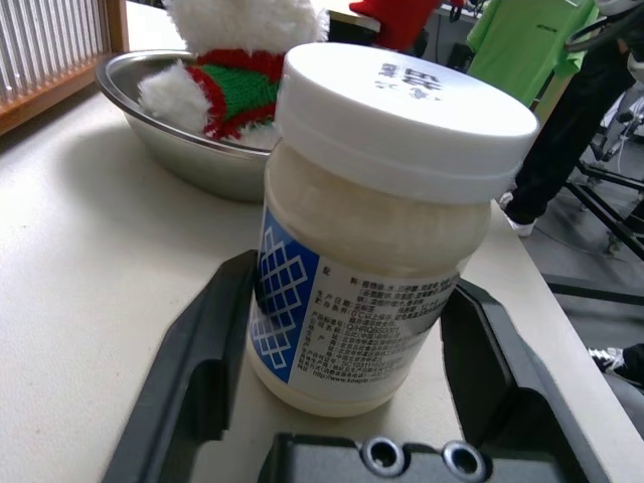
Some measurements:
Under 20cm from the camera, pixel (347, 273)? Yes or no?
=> yes
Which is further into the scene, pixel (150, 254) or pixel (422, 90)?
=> pixel (150, 254)
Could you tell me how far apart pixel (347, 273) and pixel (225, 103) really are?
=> about 14.8cm
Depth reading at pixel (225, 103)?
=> about 19.8cm
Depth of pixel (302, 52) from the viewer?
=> about 8.7cm
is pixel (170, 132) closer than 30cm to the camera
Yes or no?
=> yes
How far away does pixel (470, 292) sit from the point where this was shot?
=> about 9.6cm
